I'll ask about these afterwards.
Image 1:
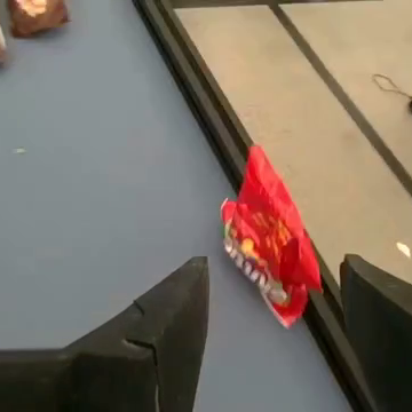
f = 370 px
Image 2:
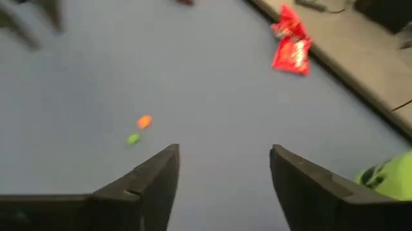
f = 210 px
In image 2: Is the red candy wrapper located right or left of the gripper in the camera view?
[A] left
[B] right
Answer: B
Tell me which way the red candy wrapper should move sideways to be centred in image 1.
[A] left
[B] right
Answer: A
